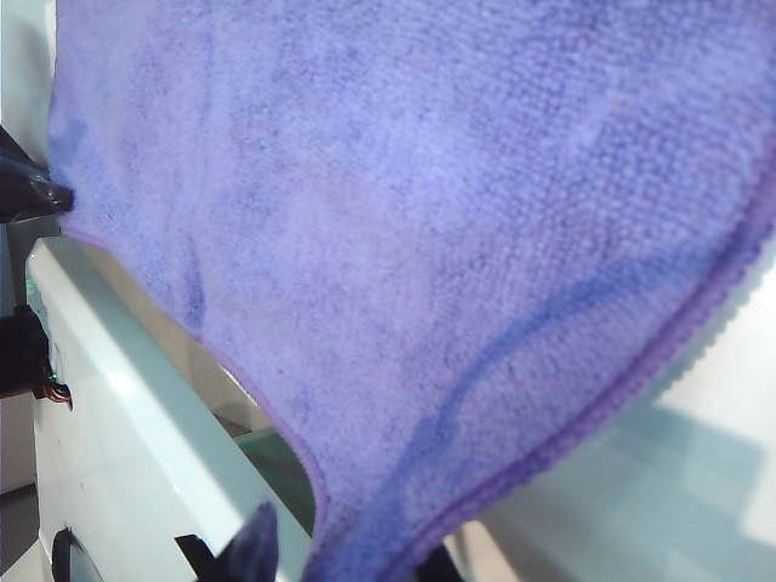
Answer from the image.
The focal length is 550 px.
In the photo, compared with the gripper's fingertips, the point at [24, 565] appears lower.
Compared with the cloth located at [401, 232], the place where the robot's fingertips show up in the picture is lower.
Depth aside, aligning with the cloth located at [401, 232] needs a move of 9 mm right and 31 mm up.
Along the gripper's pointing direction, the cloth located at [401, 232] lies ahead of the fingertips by 45 mm.
